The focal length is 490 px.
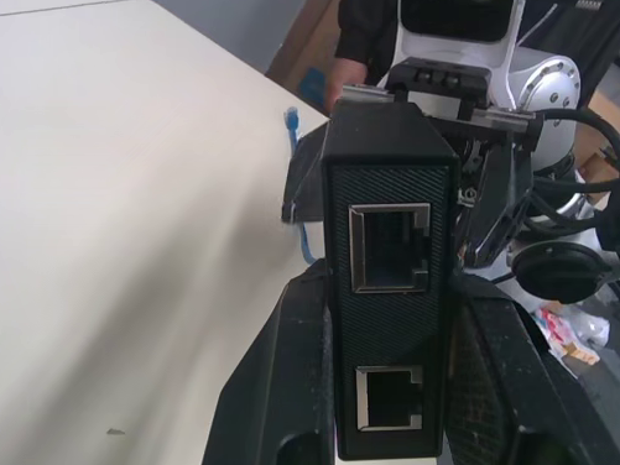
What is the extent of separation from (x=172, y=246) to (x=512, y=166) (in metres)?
0.214

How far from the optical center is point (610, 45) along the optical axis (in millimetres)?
809

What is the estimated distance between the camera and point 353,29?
899mm

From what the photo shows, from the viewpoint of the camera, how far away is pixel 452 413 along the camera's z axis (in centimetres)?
8.1

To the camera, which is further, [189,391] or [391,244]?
[189,391]

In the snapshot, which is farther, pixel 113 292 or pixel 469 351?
pixel 113 292

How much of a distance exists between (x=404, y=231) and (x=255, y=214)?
1.011 feet

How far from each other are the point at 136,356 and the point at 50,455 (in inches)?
2.26

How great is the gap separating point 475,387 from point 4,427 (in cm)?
17.8

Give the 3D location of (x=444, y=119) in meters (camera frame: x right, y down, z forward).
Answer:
(0.048, -0.041, 0.173)

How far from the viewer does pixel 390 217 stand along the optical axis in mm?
78

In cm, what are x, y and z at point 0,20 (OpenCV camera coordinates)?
(-23.5, -16.2, 38.6)

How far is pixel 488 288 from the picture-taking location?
3.14 inches

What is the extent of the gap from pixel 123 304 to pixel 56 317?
33mm

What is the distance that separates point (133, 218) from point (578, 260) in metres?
0.257

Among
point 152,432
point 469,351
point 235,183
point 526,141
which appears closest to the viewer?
point 469,351

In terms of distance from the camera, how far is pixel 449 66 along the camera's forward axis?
17.5 centimetres

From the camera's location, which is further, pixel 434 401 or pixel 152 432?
pixel 152 432

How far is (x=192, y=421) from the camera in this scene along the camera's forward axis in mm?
222

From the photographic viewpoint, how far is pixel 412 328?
0.081m

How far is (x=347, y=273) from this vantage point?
0.080m

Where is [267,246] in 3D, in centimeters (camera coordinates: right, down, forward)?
(-3.0, 1.0, 35.7)

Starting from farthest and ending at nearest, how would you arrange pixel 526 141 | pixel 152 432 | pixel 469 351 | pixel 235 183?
pixel 235 183 → pixel 152 432 → pixel 526 141 → pixel 469 351
